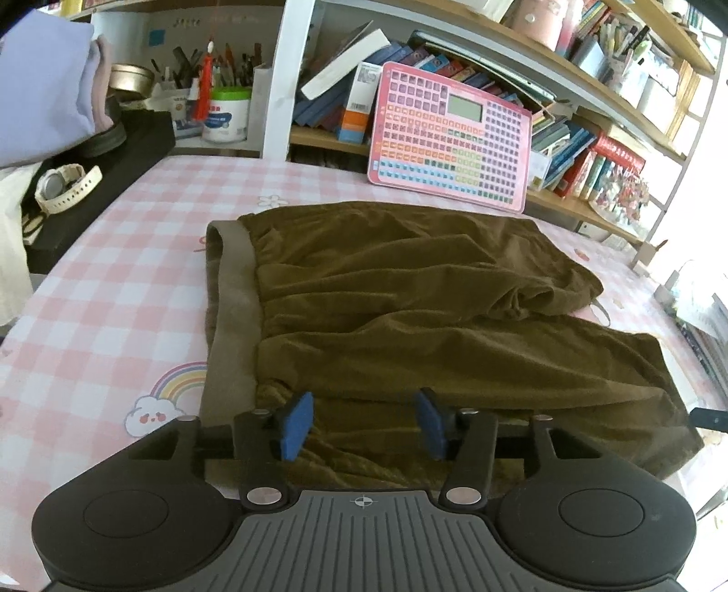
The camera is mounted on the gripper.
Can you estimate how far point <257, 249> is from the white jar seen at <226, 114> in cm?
38.9 cm
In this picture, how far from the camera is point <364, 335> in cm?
22.9 cm
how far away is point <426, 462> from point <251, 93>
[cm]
60.2 cm
